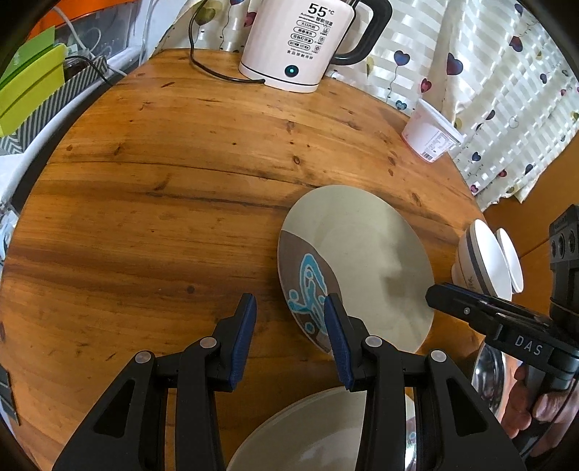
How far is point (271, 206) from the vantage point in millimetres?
174

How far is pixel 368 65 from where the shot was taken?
0.395 m

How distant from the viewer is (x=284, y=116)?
0.244m

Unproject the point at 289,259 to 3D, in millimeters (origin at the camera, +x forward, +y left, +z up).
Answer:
(137, -1, -10)

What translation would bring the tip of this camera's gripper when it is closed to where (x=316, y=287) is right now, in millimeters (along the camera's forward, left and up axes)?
(10, -19, 6)

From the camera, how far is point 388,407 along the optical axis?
4.5 cm

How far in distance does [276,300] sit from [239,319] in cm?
4.9

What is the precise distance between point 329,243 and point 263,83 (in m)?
0.277

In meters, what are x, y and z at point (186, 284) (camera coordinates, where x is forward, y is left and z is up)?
(0.127, 0.063, -0.026)

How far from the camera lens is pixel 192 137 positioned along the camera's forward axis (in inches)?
7.11

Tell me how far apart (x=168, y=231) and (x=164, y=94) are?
0.204 metres

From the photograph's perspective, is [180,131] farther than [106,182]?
Yes

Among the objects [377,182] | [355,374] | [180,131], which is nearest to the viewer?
[355,374]

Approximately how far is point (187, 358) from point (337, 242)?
13.3 cm

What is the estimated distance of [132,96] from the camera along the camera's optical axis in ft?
0.605

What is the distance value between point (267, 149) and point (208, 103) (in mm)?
105

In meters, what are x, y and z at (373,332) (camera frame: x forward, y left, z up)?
(0.143, -0.062, -0.065)

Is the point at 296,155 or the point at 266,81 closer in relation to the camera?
the point at 296,155

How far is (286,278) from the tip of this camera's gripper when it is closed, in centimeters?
1.4

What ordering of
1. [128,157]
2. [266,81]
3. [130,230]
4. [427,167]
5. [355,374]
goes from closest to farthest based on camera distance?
[355,374] < [130,230] < [128,157] < [266,81] < [427,167]

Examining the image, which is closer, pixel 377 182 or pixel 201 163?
pixel 201 163

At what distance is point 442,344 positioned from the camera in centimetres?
17.2

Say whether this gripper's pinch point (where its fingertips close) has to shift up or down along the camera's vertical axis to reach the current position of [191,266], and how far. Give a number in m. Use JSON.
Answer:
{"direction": "up", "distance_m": 0.020}

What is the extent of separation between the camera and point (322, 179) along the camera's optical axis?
20.9cm

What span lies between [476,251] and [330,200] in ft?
0.535

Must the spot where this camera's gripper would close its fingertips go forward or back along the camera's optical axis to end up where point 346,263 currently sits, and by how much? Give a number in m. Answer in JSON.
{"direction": "forward", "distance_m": 0.033}

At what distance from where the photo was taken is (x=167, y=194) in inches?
5.83
